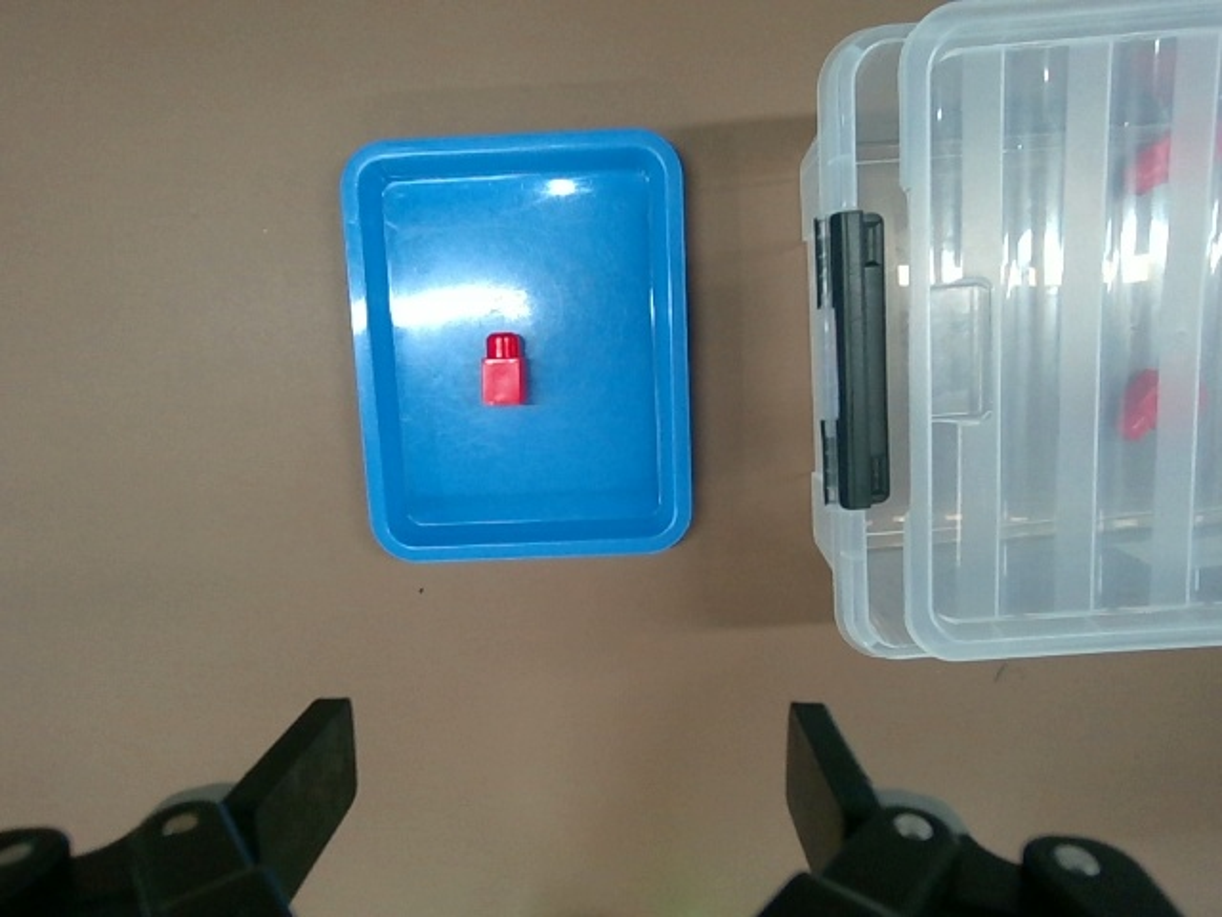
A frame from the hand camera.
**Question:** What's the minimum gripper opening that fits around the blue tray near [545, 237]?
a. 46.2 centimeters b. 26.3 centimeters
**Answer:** b.

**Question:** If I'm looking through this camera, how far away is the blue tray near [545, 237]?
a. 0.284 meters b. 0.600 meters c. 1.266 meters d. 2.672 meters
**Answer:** b.

